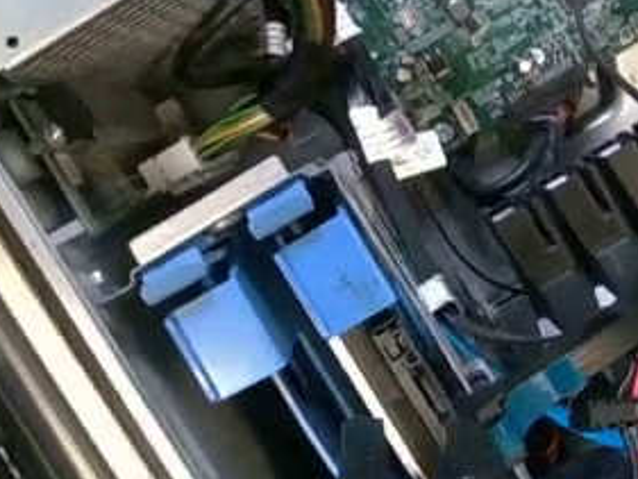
How far off is the disk at (389, 387) from whoever took this picture?
about 23.3 centimetres
From where this photo was taken, how far away is the spot at pixel (180, 412)?
about 24.5 centimetres
Guess how far the spot at pixel (14, 173) is from the lens.
about 23.2 centimetres
what depth is the spot at pixel (378, 366) at
about 23.3 centimetres
depth check: the spot at pixel (328, 64) vs the spot at pixel (96, 244), which is farther
the spot at pixel (328, 64)
Which is farther away in this picture, the spot at pixel (623, 430) or the spot at pixel (341, 262)?
the spot at pixel (341, 262)
